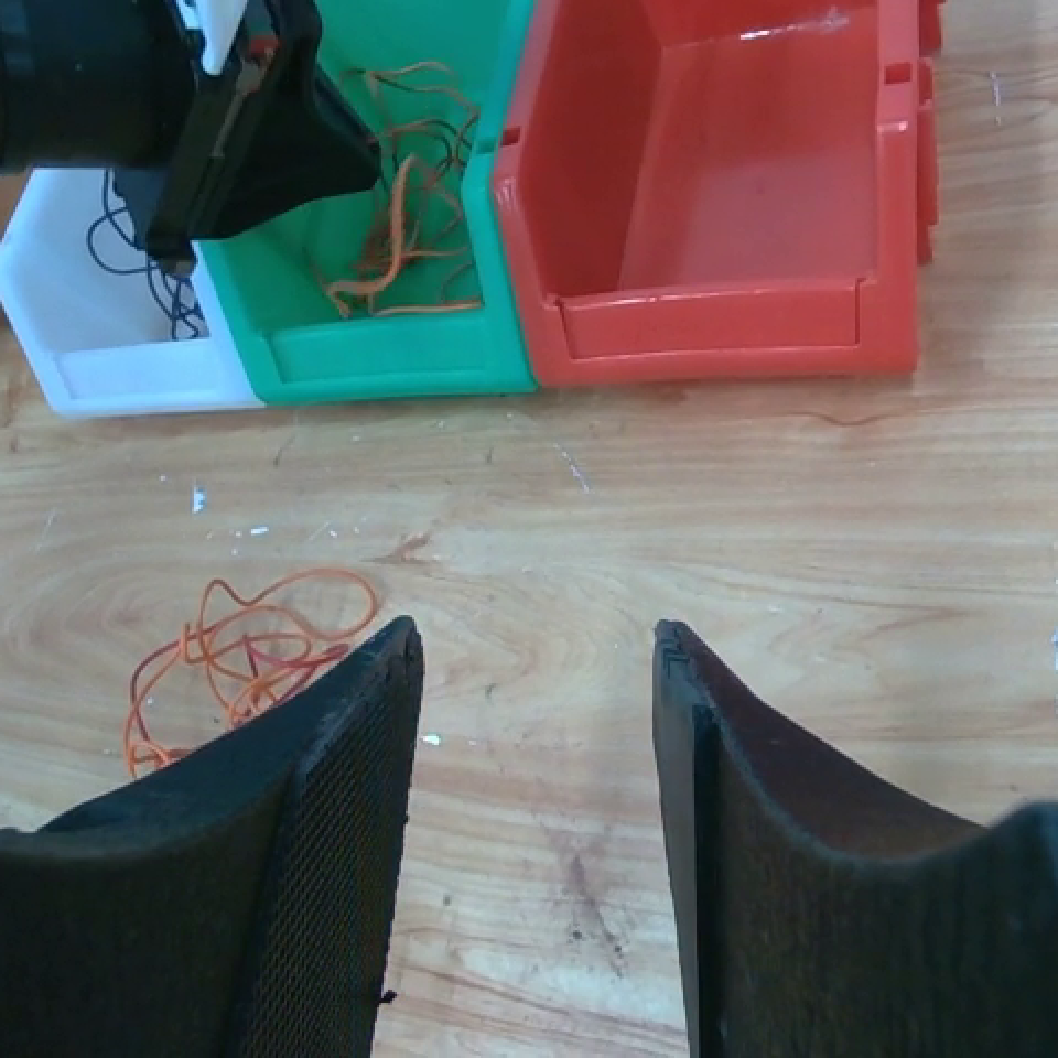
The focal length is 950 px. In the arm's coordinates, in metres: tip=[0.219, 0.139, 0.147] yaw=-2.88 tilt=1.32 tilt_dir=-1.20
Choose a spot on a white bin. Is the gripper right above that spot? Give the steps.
White bin: at (109, 362)
Going straight down, the gripper lands at: (756, 788)
Gap right in the picture ≈ -0.248 m
Gap up in the picture ≈ 0.182 m
Picture right, in the arm's axes = (cos(yaw), sin(yaw)) = (cos(-2.88), sin(-2.88)) = (-0.966, -0.259)
Picture up, in the arm's axes = (-sin(yaw), cos(yaw)) = (0.259, -0.966)
Move = gap right × picture right + gap up × picture up = -0.248 × (-0.966, -0.259) + 0.182 × (0.259, -0.966) = (0.287, -0.112) m
Goal = tip + move = (0.219, 0.139) + (0.287, -0.112) = (0.506, 0.027) m
Distance to move = √(0.287² + (-0.112)²) = 0.308 m
Lined up (within 0.02 m)? 0.308 ≥ 0.02, so no
